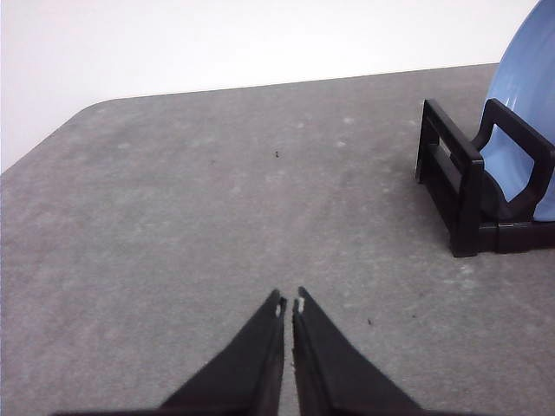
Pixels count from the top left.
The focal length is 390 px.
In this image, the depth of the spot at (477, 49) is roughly 26.3 inches.
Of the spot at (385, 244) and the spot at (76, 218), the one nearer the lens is the spot at (385, 244).
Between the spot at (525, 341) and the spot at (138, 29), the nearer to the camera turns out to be the spot at (525, 341).
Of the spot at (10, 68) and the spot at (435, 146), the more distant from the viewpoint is the spot at (10, 68).
